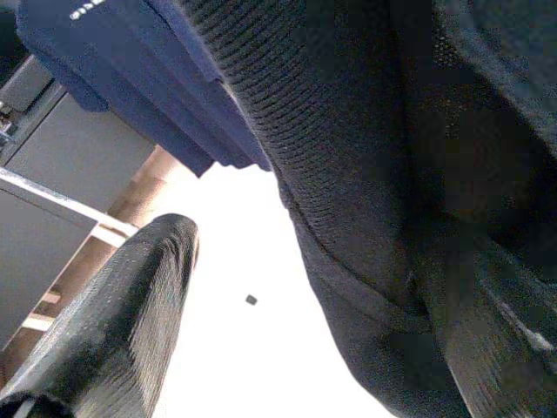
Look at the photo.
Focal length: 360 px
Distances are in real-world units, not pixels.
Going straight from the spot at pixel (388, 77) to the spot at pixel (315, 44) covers 20 millimetres.
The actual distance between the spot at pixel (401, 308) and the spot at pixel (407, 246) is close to 19 millimetres.
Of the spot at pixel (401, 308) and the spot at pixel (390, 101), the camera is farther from the spot at pixel (401, 308).
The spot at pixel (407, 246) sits 97 millimetres from the camera.
